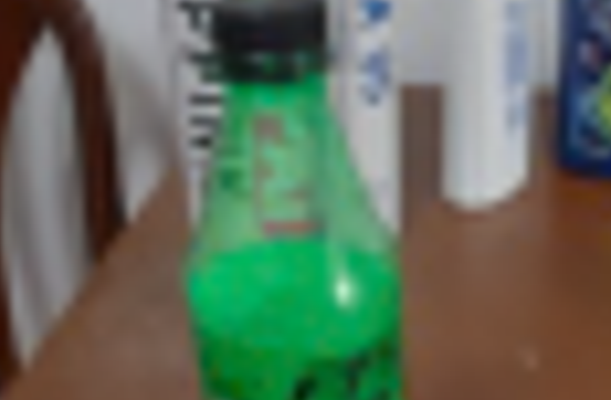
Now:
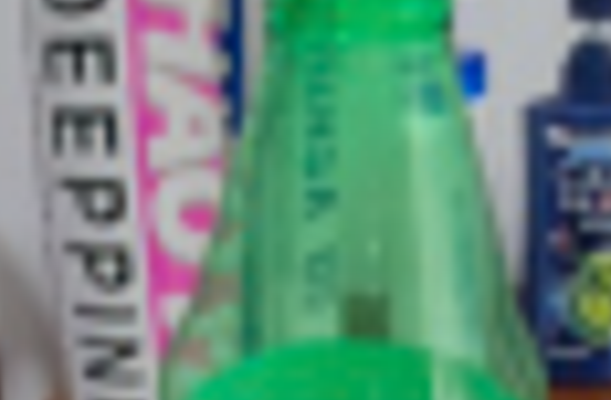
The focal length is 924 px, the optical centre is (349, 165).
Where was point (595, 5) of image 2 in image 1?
out of view
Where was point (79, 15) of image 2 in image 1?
out of view
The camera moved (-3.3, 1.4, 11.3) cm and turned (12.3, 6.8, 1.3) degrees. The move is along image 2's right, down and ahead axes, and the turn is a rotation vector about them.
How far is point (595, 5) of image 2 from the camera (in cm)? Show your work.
In image 1: out of view, so can't triangulate
Estimated depth ≈ 50.3 cm
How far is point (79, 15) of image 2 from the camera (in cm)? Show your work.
In image 1: out of view, so can't triangulate
Estimated depth ≈ 28.8 cm
